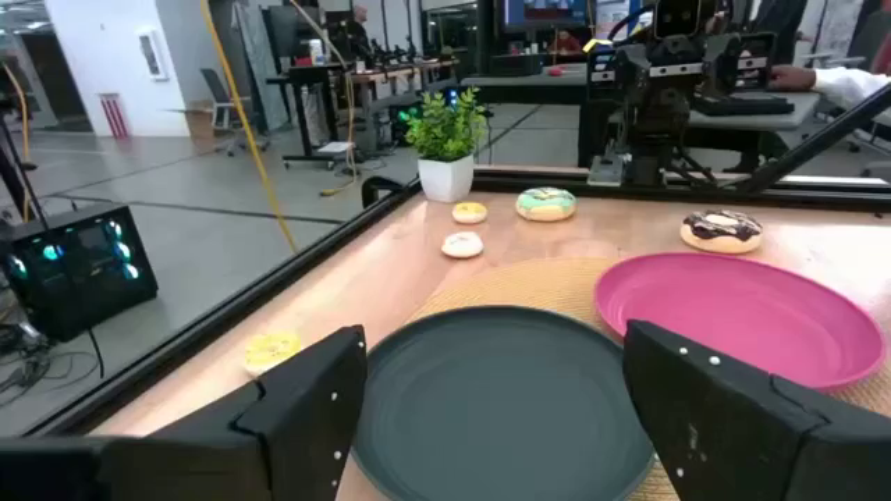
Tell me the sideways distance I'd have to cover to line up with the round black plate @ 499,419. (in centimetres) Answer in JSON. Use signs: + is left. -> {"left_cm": -2.1}
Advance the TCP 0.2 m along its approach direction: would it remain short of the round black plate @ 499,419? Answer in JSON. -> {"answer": false}
